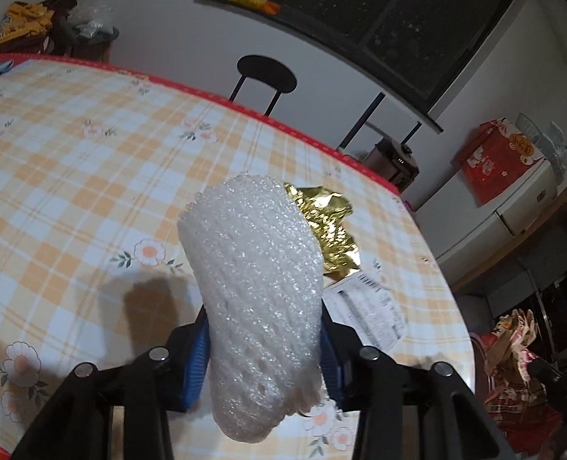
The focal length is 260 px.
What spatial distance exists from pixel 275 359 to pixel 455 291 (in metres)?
2.249

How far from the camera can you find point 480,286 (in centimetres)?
217.6

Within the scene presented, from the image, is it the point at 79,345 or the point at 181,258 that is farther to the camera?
the point at 181,258

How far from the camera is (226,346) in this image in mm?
87

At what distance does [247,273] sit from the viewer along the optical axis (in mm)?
94

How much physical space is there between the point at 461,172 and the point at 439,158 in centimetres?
19.4

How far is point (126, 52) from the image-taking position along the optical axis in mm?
862

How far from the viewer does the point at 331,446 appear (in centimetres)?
18.1

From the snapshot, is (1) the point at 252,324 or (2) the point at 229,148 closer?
(1) the point at 252,324

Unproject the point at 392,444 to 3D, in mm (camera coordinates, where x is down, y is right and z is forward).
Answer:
(48, 26, 39)

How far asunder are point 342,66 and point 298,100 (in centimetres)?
30.6

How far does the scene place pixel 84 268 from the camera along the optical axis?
177 millimetres

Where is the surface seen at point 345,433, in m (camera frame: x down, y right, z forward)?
(0.203, 0.068, 0.195)

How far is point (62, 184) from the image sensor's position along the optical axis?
20.5 cm

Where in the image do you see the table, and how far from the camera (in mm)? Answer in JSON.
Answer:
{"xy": [53, 174], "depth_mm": 204}

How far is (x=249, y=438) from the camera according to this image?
8.1 cm

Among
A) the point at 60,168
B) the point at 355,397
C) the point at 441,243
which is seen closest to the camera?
the point at 355,397

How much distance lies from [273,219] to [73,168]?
0.912 ft
